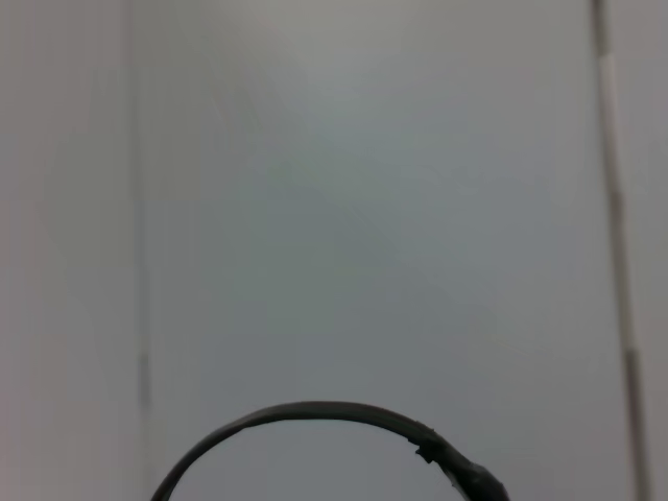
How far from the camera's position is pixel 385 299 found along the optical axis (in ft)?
1.401

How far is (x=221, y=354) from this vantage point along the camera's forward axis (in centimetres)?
50.7

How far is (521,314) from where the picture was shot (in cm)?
37.8

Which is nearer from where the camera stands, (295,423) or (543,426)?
(543,426)

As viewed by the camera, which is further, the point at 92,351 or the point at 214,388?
the point at 92,351

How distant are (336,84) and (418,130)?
7.5cm

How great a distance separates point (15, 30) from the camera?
0.632 meters

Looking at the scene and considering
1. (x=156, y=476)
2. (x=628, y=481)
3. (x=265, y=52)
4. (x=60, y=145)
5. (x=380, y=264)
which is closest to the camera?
(x=628, y=481)

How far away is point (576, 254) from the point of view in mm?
362

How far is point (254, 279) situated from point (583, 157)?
25.3 cm

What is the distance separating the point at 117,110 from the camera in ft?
1.859

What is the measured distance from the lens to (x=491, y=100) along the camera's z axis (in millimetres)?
389

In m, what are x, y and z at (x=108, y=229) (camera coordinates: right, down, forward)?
(-0.209, -0.021, 0.572)

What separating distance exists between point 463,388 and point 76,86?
0.446 metres

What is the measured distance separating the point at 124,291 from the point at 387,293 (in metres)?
0.261

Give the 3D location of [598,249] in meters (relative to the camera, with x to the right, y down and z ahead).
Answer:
(0.144, -0.001, 0.356)

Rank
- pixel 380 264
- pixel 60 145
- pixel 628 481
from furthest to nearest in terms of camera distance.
pixel 60 145
pixel 380 264
pixel 628 481

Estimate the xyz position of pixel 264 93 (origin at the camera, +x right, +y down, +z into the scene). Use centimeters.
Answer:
(-5.8, -12.1, 48.3)

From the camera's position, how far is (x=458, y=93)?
0.400m

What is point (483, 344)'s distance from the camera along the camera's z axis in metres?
0.390

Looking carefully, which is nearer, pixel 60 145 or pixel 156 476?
pixel 156 476

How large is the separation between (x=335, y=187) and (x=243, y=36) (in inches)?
5.82

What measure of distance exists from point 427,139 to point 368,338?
14.0 centimetres
